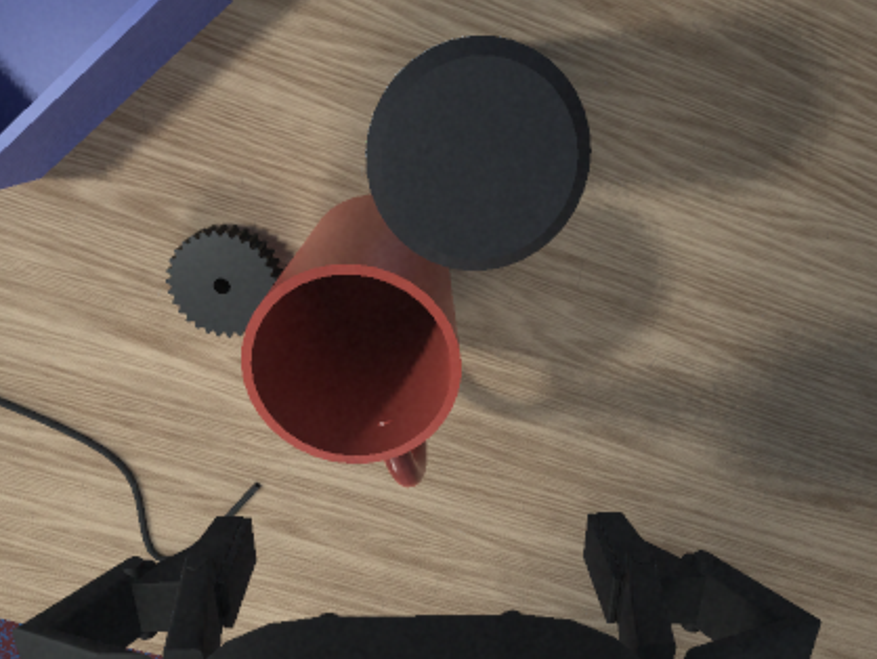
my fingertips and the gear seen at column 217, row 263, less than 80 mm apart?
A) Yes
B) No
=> B
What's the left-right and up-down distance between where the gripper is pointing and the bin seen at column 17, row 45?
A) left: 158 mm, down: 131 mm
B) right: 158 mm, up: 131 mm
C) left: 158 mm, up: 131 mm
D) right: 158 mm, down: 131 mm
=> C
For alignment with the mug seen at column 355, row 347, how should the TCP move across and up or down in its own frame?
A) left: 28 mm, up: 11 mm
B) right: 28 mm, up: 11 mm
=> A
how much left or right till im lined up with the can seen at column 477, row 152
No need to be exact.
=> right: 14 mm
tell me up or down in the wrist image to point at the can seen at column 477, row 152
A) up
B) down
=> A
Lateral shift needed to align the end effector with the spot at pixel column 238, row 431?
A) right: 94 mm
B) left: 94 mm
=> B
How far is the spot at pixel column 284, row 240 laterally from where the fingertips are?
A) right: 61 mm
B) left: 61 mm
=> B
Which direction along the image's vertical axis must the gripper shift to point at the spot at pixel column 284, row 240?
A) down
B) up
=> B
